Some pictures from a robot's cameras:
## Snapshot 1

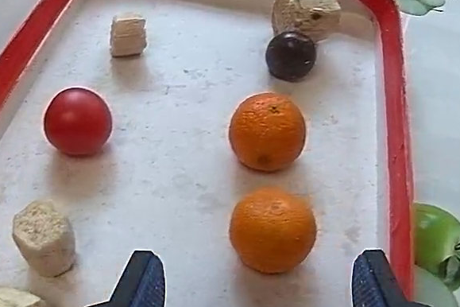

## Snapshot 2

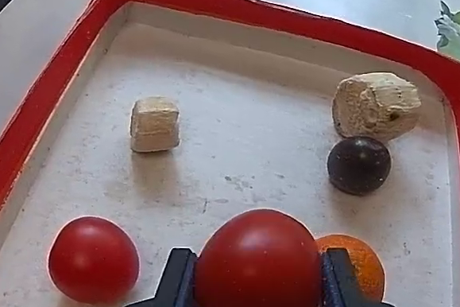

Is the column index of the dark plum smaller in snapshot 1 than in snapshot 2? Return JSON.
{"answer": "yes"}
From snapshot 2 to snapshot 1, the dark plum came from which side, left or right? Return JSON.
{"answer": "right"}
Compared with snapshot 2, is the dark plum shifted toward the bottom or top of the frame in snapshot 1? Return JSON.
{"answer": "top"}
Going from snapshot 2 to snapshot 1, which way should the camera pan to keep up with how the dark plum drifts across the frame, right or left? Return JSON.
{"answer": "left"}
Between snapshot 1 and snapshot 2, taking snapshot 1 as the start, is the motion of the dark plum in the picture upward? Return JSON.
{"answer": "no"}
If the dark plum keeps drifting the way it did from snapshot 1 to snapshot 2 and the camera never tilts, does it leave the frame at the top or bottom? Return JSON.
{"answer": "bottom"}
